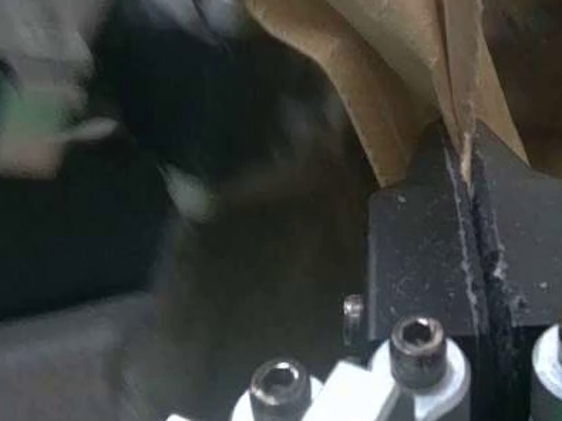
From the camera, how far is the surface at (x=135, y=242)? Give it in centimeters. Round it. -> Around 63 cm
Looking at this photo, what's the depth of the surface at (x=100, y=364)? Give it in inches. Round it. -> Around 25 in
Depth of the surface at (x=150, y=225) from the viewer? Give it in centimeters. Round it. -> Around 63 cm
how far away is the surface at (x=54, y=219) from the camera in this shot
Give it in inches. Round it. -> Around 24 in
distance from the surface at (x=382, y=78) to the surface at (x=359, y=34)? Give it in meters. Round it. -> Around 0.01 m
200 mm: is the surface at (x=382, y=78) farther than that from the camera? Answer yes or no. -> No
